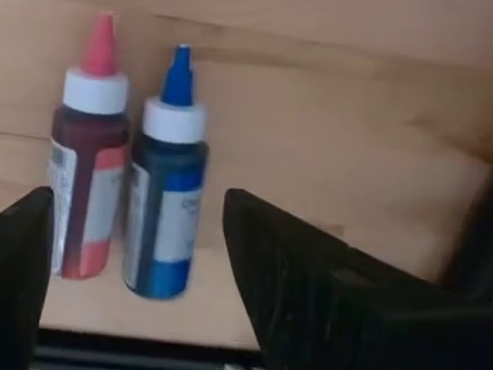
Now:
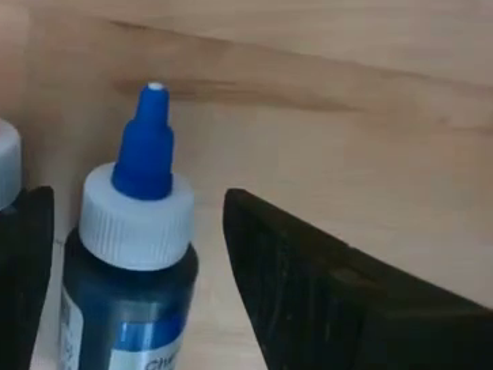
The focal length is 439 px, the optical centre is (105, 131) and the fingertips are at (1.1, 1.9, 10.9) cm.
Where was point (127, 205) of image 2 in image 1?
[168, 109]
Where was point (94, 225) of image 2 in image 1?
[150, 120]
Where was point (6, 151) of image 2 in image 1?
[121, 82]
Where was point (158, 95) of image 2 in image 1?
[185, 52]
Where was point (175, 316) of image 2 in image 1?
[199, 172]
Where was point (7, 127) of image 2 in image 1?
[120, 71]
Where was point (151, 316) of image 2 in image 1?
[185, 170]
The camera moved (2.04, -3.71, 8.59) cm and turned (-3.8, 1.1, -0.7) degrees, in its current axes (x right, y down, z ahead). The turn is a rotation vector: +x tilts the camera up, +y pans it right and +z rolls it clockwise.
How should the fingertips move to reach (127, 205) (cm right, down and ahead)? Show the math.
Match in image 1: (168, 109)
Lens distortion: small
With the camera's turn undone = (168, 109) rotated by (3.8, -1.1, 0.7) degrees = (160, 80)
Parallax in y = 80 - 205 = -125 px
Pixels from centre = 80 - 131 = -51 px
Depth = (focal length * move down - pixels from centre * move ahead) / parallax = (439 * (-3.71) - (-51) * 8.59) / (-125) = (-1628.69 - (-438.09)) / (-125) = -1190.6 / (-125) = 9.5 cm
Right of the camera = (x - centre x) * depth / focal length = (127 - 105) * 9.5 / 439 = 0.5 cm
Down from the camera = (y - centre y) * depth / focal length = (205 - 131) * 9.5 / 439 = 1.6 cm
Offset = (right, down, depth) - fingertips = (0.5, 1.6, 9.5) - (1.1, 1.9, 10.9) = (-0.6, -0.3, -1.4) cm
Between the fingers? yes
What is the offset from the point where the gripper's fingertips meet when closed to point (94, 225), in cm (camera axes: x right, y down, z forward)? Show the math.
Match in image 1: (150, 120)
Lens distortion: small
With the camera's turn undone = (150, 120) rotated by (3.8, -1.1, 0.7) degrees = (142, 91)
Parallax in y = 91 - 225 = -134 px
Pixels from centre = 91 - 131 = -40 px
Depth = (focal length * move down - pixels from centre * move ahead) / parallax = (439 * (-3.71) - (-40) * 8.59) / (-134) = (-1628.69 - (-343.6)) / (-134) = -1285.09 / (-134) = 9.6 cm
Right of the camera = (x - centre x) * depth / focal length = (94 - 105) * 9.6 / 439 = -0.2 cm
Down from the camera = (y - centre y) * depth / focal length = (225 - 131) * 9.6 / 439 = 2.1 cm
Offset = (right, down, depth) - fingertips = (-0.2, 2.1, 9.6) - (1.1, 1.9, 10.9) = (-1.3, 0.2, -1.3) cm
Between the fingers? yes
